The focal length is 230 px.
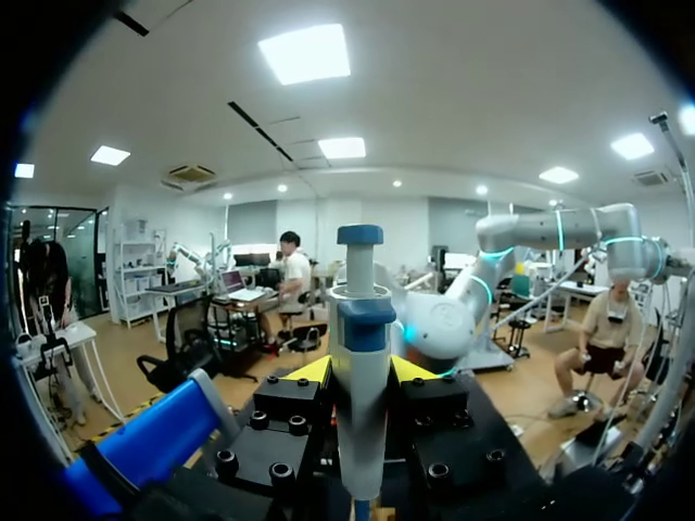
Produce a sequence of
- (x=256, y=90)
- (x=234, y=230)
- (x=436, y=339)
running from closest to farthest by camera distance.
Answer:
(x=436, y=339) < (x=256, y=90) < (x=234, y=230)

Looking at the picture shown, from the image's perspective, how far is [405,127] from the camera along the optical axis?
2.317 meters

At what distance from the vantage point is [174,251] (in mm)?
1976

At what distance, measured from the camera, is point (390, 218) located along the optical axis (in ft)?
17.301

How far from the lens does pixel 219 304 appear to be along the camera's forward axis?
168.5 centimetres

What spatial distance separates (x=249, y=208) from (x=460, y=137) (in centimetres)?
525.2

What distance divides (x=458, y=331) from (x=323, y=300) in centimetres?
388.4

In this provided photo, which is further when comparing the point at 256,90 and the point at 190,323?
the point at 256,90

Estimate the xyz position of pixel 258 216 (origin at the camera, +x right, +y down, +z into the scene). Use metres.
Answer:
(-2.587, -1.423, 5.491)

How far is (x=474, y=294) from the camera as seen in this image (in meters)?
0.432

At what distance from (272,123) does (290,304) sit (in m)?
2.027

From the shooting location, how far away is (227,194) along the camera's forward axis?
171.39 inches

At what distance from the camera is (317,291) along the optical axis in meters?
4.111

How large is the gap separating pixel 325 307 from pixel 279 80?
3272 mm

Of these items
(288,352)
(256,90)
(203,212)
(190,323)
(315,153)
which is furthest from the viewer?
(203,212)

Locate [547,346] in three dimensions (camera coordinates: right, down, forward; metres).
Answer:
(2.584, 1.034, 2.234)

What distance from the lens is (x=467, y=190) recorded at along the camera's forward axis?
442.6 centimetres

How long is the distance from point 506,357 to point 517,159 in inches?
112.13

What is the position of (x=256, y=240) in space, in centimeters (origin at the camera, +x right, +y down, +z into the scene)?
(-262.8, -79.6, 552.4)

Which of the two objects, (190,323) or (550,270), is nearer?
(190,323)

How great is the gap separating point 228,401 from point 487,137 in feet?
12.886

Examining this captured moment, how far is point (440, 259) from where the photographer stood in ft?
16.387

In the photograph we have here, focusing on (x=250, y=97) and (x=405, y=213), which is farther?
(x=405, y=213)
